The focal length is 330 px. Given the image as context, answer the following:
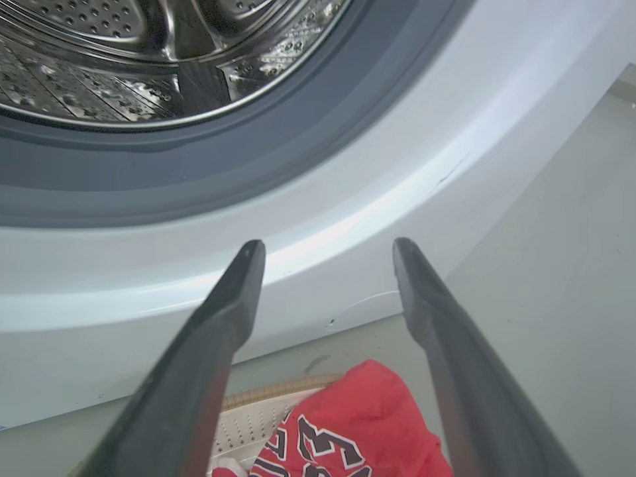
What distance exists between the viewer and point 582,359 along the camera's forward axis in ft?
1.633

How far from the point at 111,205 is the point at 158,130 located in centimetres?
5.0

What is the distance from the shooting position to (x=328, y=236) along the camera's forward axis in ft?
0.825

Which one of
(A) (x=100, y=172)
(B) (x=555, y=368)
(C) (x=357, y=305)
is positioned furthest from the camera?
(B) (x=555, y=368)

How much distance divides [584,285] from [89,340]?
2.471 feet

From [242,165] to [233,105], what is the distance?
1.60 inches

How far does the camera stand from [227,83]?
0.702 ft

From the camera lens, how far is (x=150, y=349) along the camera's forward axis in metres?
0.303

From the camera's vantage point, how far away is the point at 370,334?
1.585 feet

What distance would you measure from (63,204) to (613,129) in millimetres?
1327

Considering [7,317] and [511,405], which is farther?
[7,317]

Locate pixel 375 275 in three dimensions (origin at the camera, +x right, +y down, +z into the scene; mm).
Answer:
(58, 37, 329)

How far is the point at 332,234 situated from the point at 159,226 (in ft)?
0.388

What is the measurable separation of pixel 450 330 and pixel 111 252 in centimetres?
21.7

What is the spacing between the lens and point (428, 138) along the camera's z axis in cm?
21.1

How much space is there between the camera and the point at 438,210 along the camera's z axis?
262 millimetres

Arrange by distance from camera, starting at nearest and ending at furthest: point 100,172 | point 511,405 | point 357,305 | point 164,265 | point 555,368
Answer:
1. point 511,405
2. point 100,172
3. point 164,265
4. point 357,305
5. point 555,368

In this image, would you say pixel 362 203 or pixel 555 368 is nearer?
pixel 362 203

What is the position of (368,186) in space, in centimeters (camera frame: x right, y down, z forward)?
(3.7, -3.8, 23.5)

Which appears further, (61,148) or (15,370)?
(15,370)

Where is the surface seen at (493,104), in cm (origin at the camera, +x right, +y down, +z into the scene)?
(10.8, -8.3, 19.2)

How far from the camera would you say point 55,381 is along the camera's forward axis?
30.4 centimetres

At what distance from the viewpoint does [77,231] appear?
0.192 metres
